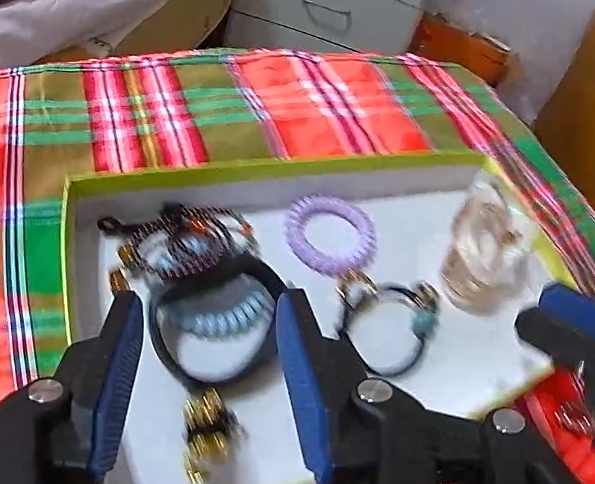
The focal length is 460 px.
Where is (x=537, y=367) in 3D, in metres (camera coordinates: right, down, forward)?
(0.150, 0.079, 0.250)

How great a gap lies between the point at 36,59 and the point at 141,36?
0.227 metres

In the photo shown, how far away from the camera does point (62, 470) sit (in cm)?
6.3

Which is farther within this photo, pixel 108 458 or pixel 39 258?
pixel 39 258

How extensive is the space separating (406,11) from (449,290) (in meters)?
0.759

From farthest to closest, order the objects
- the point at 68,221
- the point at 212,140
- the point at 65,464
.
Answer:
the point at 212,140, the point at 68,221, the point at 65,464

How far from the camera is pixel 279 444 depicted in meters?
0.182

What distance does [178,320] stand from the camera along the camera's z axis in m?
0.194

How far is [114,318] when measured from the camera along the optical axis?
0.104 meters

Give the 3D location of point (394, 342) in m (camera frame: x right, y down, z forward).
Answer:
(0.051, 0.052, 0.231)

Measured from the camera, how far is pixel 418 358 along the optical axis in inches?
8.94

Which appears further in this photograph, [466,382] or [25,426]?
[466,382]

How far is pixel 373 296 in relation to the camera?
0.795 feet

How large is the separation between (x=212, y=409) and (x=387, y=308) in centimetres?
11.2

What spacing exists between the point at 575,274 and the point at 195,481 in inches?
12.01

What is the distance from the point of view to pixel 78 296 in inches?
7.17

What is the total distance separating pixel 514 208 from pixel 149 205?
0.223 m

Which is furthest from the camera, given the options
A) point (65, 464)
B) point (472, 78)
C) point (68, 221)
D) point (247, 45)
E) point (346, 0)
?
point (247, 45)

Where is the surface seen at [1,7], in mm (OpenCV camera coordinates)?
(-288, -231, 342)

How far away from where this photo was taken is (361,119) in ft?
1.113

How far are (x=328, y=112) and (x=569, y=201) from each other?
244 millimetres

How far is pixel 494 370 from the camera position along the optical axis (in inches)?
9.44

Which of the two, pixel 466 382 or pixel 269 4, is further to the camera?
pixel 269 4
